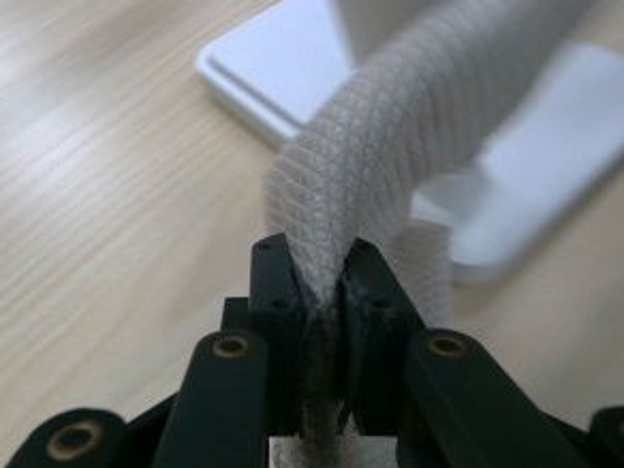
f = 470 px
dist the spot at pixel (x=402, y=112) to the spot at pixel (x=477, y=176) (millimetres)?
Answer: 95 millimetres
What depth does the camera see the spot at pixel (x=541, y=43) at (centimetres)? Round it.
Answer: 9 centimetres
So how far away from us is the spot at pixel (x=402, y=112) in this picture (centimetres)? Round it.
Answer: 9 centimetres
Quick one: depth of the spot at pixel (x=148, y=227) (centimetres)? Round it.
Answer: 20 centimetres
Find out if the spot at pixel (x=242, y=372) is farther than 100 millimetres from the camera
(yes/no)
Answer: No
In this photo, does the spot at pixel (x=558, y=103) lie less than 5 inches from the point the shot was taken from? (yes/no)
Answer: No
